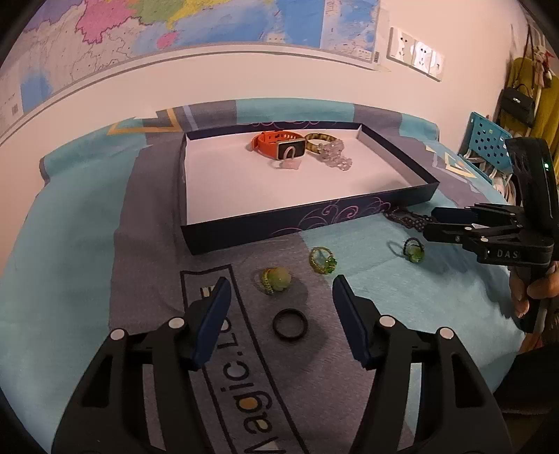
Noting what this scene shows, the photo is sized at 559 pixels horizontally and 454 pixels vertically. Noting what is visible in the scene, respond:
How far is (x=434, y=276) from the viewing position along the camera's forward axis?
160 mm

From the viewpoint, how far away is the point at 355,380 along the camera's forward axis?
10.1 centimetres

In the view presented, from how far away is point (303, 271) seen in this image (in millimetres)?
159

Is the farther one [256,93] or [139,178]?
[256,93]

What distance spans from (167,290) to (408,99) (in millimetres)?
653

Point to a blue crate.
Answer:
[488,139]

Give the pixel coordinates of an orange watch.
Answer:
(268, 141)

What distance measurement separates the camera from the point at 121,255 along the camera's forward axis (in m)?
0.146

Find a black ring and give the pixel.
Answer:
[290,324]

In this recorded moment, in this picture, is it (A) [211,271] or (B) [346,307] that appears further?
(A) [211,271]

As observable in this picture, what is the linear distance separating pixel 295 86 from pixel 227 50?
0.491 ft

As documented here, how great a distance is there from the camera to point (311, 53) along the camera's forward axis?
1.011 ft

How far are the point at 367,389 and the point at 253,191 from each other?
0.199 m

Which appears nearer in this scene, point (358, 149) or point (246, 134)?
point (246, 134)

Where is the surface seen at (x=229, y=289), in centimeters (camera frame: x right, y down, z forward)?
(-2.8, 3.5, 11.2)

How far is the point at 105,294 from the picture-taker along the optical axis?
4.71 inches

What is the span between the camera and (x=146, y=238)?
0.530 ft

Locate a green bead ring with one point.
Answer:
[323, 260]

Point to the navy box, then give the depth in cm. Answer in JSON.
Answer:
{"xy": [314, 216], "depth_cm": 17.5}

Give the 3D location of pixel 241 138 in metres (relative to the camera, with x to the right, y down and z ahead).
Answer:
(-0.056, -0.123, 0.285)

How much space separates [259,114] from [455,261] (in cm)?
37.6

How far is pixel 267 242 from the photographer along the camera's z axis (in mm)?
174

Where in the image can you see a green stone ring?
(275,279)
